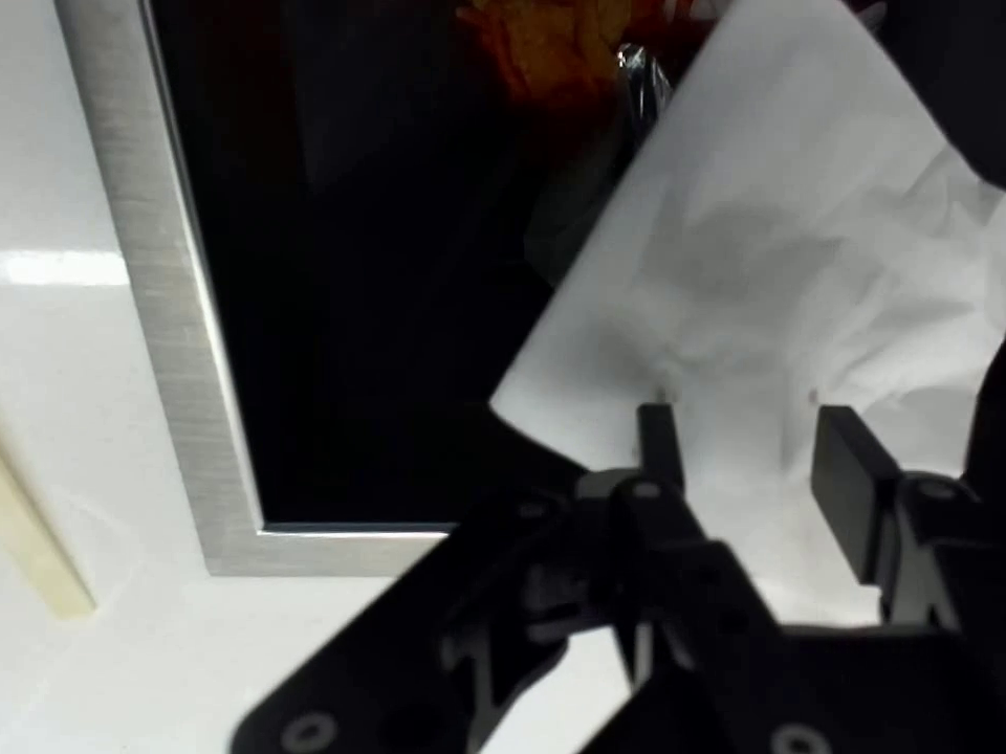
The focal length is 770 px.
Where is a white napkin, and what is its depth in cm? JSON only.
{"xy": [801, 270], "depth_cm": 17.2}
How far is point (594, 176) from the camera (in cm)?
49.5
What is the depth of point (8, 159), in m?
0.170
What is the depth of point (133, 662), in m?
0.241
